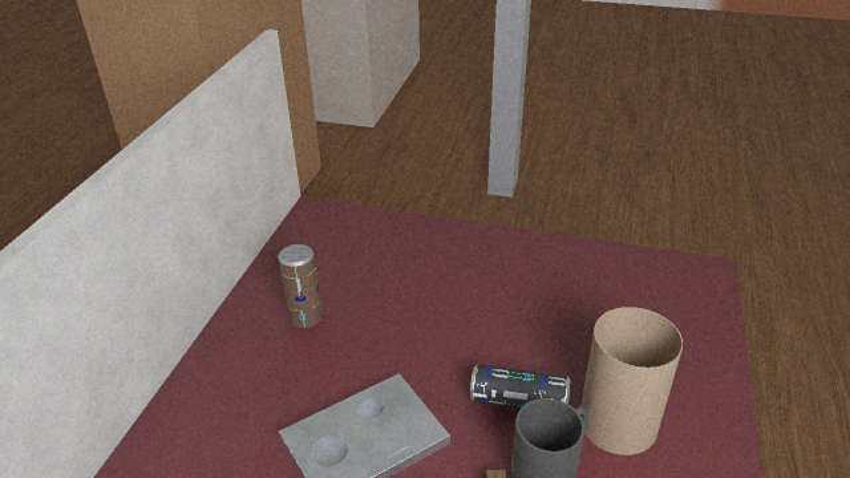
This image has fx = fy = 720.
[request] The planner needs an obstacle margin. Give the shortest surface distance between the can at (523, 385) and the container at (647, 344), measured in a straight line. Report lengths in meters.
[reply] 0.018 metres
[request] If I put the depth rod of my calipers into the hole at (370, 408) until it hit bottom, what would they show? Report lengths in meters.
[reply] 0.016 metres
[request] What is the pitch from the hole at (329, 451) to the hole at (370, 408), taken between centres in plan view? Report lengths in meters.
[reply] 0.085 metres
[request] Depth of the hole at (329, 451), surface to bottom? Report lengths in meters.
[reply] 0.017 metres
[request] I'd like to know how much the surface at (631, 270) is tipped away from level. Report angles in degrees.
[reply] 0°
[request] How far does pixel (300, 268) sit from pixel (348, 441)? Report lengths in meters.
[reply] 0.268 metres
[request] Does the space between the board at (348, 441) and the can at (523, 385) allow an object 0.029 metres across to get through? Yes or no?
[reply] Yes
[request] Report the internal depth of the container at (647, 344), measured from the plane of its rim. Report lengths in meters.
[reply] 0.158 metres
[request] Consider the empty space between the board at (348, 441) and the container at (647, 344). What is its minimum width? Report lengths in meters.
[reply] 0.182 metres
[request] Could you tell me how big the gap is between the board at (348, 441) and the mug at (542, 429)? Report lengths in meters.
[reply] 0.090 metres
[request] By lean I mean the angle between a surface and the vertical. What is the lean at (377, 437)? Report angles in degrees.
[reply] 90°
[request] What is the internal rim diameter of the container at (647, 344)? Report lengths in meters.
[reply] 0.104 metres
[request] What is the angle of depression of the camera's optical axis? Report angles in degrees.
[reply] 37°
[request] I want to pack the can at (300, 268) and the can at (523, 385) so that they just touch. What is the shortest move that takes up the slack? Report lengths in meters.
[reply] 0.274 metres
